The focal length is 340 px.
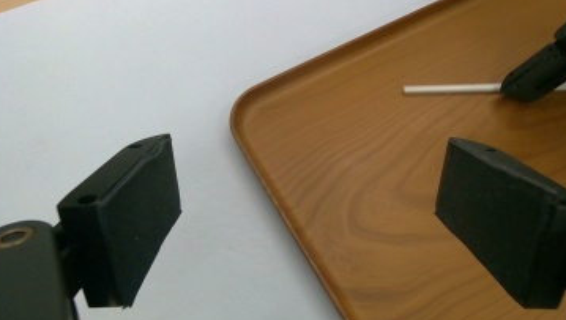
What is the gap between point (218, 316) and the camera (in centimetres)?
19.9

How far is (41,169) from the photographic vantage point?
0.25 metres

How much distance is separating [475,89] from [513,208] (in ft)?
0.72

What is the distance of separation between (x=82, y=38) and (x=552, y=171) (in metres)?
0.40

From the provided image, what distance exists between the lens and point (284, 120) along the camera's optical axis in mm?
259

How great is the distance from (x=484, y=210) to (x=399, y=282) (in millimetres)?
130

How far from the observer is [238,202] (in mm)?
232

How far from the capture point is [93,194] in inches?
2.84

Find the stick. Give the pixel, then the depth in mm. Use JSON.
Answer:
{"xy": [450, 90], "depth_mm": 264}

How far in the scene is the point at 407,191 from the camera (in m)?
0.23

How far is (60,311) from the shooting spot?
5.1cm

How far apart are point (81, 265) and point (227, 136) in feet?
0.62

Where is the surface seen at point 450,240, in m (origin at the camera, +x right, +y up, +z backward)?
(0.104, -0.050, -0.210)

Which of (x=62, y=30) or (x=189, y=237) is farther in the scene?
(x=62, y=30)

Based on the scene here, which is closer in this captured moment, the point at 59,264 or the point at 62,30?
the point at 59,264

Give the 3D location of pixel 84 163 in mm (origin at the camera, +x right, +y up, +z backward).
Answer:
(-147, -2, -252)

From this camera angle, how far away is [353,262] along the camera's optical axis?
0.21m

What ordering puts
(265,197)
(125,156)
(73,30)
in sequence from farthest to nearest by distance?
(73,30), (265,197), (125,156)
